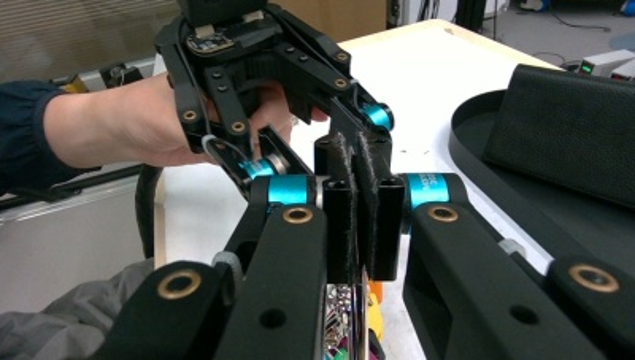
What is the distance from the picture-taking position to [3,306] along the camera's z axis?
1.18 m

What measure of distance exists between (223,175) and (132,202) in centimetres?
132.0

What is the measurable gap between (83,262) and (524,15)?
9.803 ft

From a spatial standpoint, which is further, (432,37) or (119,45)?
(119,45)

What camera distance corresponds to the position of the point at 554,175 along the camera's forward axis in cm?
30.5

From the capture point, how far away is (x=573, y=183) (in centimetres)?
29.7

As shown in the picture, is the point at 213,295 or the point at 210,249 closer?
the point at 213,295

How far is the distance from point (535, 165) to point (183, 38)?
1.013ft

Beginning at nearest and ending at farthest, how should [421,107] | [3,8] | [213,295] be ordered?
[213,295], [421,107], [3,8]

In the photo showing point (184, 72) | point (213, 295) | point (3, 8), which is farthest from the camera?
point (3, 8)

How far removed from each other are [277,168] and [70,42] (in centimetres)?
200.1

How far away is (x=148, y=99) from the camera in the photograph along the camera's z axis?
0.750 ft

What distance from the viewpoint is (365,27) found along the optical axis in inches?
75.18

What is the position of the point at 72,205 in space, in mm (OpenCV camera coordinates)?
(-1085, 112, 1530)

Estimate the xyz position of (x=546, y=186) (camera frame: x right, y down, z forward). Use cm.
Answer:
(21.2, 0.6, 31.4)

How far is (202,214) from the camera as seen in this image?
13.64 inches

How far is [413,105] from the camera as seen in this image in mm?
450

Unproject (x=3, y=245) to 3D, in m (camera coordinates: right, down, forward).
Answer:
(-1.260, 0.262, 1.396)

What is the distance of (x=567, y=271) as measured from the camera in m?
0.06

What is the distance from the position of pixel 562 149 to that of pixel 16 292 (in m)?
1.62

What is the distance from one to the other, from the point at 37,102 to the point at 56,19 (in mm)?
1760

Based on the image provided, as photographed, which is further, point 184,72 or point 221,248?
point 221,248

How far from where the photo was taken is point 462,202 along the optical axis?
87mm
